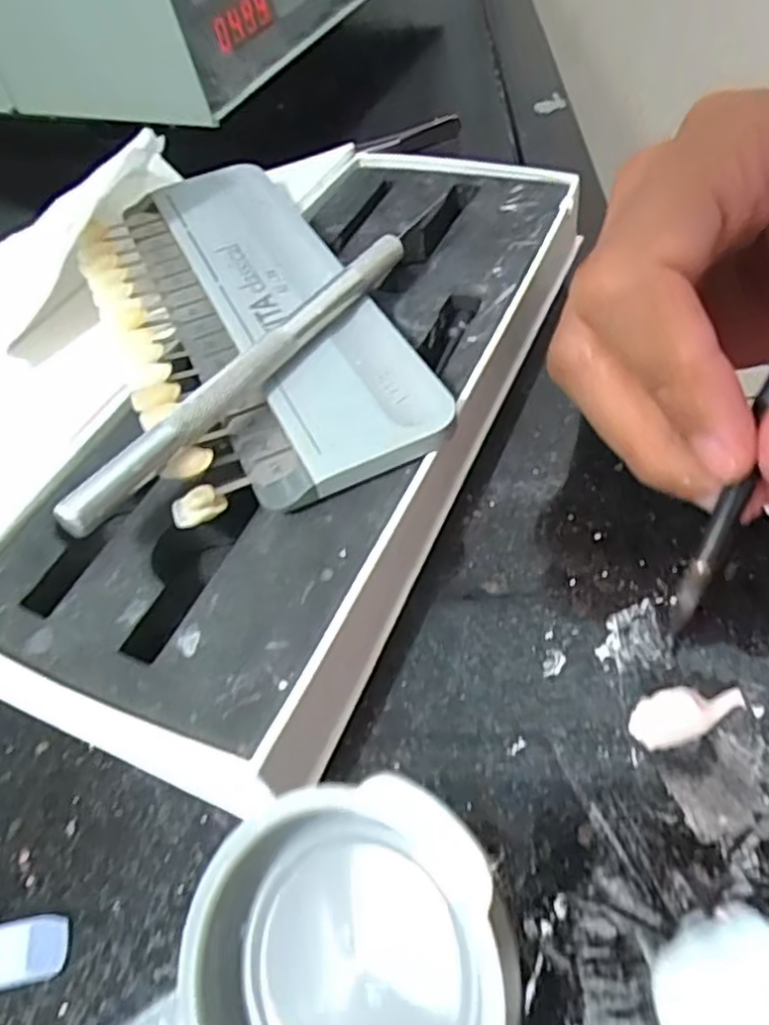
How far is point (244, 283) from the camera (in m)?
0.180
